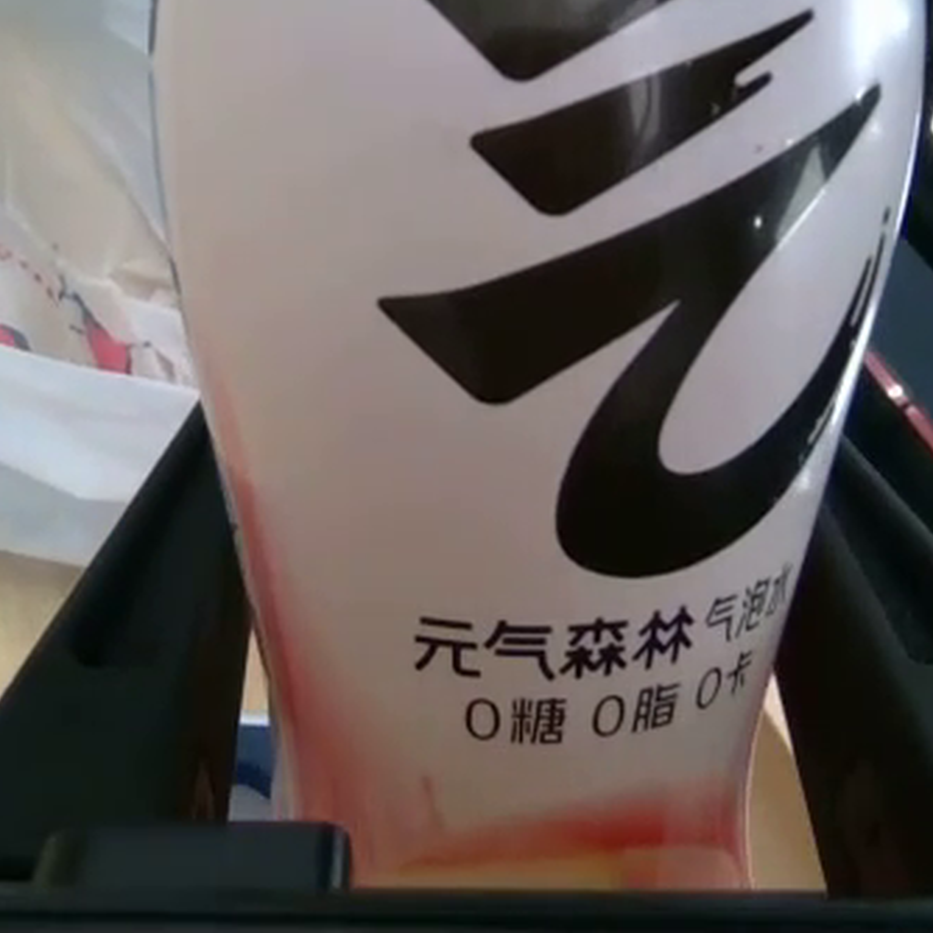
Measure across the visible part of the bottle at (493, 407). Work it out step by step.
Actual size ≈ 5.2 cm
Opposite edges: (208, 407), (845, 407)
Size in pixels = 845 − 208 = 637 px
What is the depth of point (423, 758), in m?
0.082
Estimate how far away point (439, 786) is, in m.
0.084
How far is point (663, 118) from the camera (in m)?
0.057
